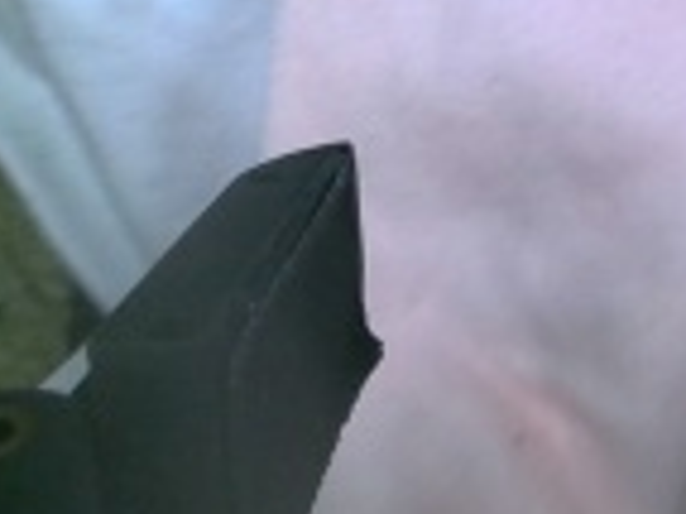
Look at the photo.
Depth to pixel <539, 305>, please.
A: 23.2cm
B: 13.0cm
B
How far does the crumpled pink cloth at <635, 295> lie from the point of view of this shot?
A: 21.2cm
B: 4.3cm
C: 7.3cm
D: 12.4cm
D
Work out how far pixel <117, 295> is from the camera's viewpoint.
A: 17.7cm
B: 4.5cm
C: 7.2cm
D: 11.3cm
A
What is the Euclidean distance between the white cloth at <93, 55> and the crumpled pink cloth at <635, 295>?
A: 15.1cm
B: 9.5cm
B
